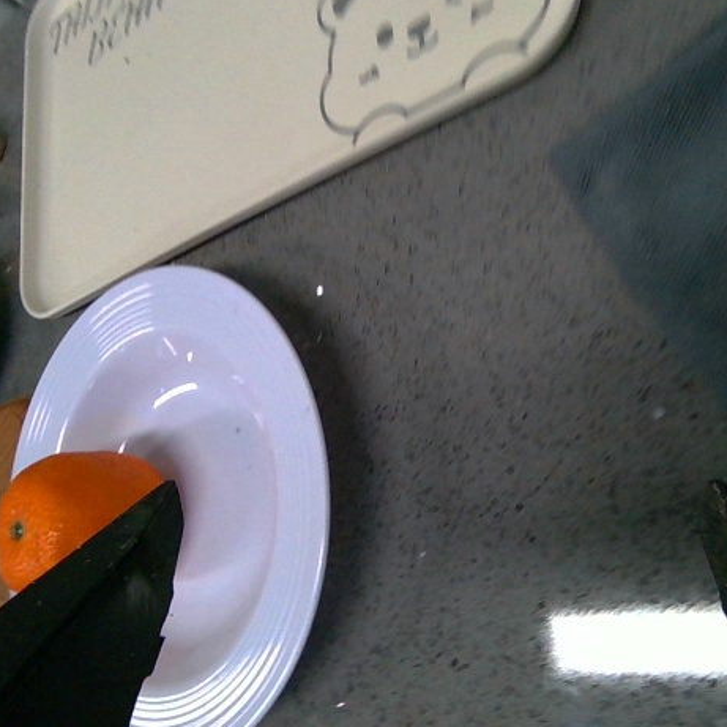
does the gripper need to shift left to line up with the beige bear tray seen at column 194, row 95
yes
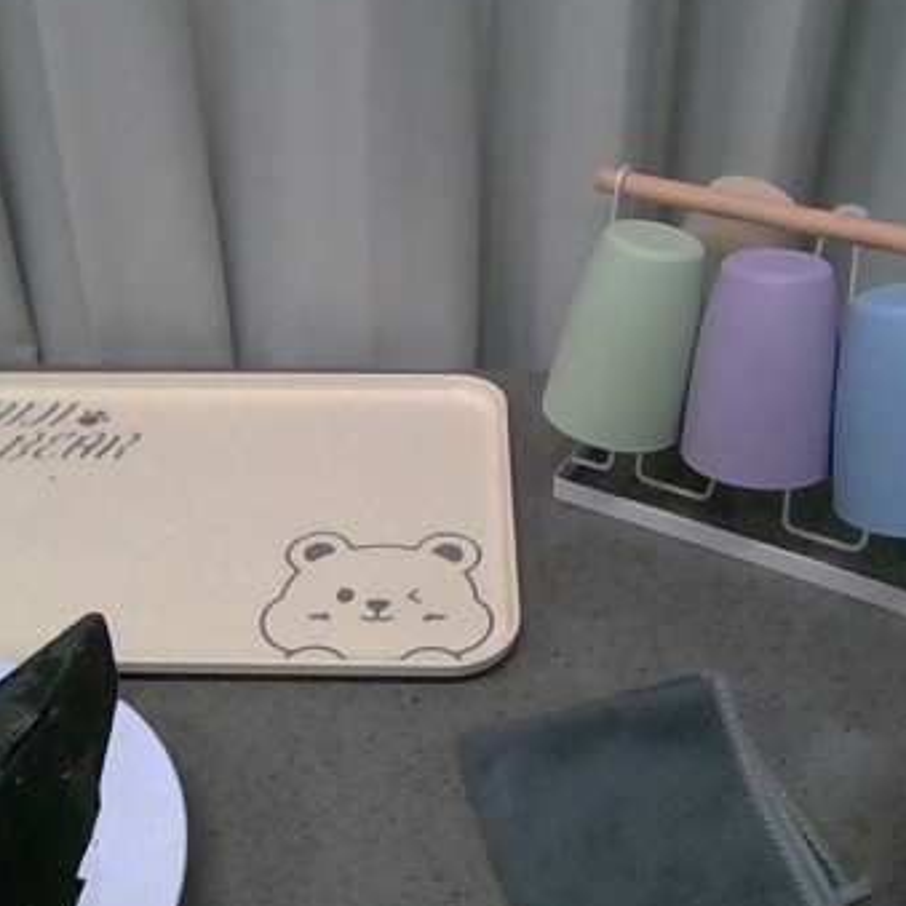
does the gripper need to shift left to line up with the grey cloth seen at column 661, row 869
no
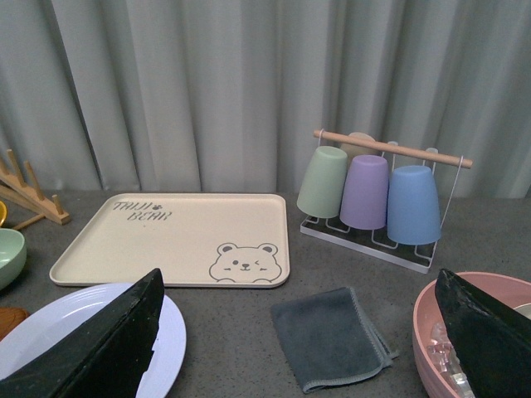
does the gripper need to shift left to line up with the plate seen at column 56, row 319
yes
